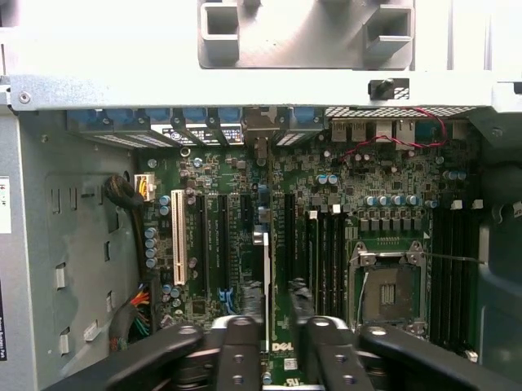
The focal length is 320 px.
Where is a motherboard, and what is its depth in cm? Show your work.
Pixel: (238, 220)
Edge pixels: (160, 276), (438, 232)
Size in the image = sqrt((438 - 160)^2 + (276 - 232)^2) = 281 px
True size: about 26.8 cm
Depth = focal length * true size / size in the image = 320 * 26.8 / 281 = 30.5 cm
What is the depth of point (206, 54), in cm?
30.1
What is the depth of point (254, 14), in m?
0.30
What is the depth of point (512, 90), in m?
0.17
